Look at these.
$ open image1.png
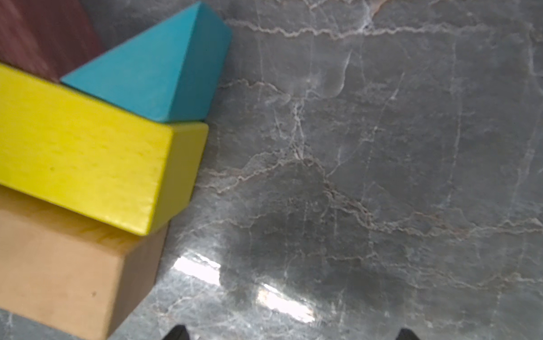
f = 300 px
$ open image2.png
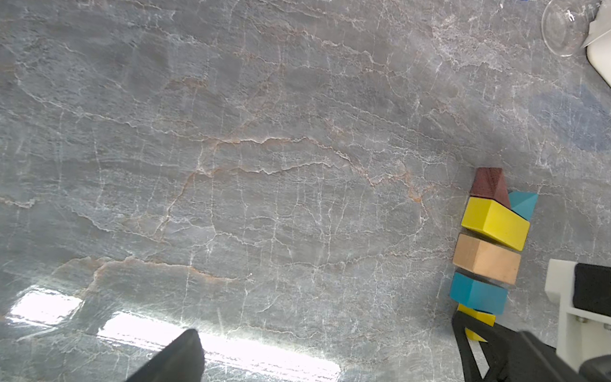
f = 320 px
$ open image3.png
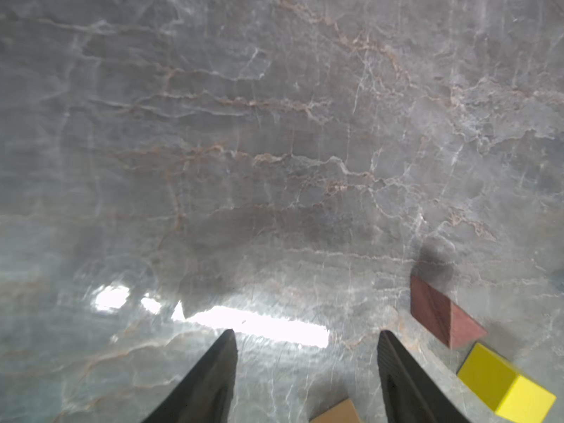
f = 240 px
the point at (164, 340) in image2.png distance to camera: 0.23m.
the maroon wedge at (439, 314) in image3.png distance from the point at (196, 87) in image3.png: 0.16m.
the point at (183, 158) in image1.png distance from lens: 0.09m.
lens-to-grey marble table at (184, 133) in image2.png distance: 0.22m.
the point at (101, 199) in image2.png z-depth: 0.21m.
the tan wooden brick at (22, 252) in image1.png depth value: 0.09m.
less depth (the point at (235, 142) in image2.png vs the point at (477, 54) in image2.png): The point at (235, 142) in image2.png.
